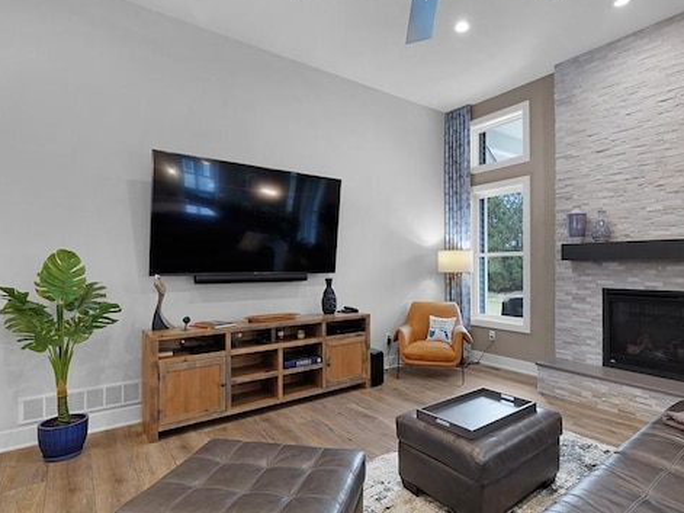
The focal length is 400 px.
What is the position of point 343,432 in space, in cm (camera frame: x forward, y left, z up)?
(308, -2, -136)

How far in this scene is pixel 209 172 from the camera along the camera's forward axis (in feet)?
11.8

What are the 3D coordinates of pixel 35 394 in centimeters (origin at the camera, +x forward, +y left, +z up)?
(311, 218, -100)

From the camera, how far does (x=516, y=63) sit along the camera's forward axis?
162 inches

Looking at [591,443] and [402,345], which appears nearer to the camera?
[591,443]

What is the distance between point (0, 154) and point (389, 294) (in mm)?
3671

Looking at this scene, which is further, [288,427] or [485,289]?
[485,289]

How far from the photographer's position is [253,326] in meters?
3.52

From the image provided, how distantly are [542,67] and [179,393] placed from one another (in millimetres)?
4713

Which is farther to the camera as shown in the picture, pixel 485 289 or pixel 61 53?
pixel 485 289

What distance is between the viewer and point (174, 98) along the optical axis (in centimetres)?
366

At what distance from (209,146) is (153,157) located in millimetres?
584

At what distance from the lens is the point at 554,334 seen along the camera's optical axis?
422cm

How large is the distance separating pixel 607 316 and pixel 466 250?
6.02ft

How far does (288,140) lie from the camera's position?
4.24 meters

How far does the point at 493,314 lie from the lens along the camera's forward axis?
5.09 meters

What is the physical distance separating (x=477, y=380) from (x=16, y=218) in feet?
14.1

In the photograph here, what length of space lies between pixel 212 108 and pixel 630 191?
3958 millimetres

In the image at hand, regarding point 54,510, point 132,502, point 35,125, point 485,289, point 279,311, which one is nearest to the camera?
point 132,502

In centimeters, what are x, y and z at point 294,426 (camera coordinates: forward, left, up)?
(324, 37, -136)

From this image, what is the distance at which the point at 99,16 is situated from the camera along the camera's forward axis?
340 cm

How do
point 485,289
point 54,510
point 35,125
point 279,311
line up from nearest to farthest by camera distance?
point 54,510 < point 35,125 < point 279,311 < point 485,289

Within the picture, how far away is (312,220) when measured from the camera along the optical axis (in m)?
4.18
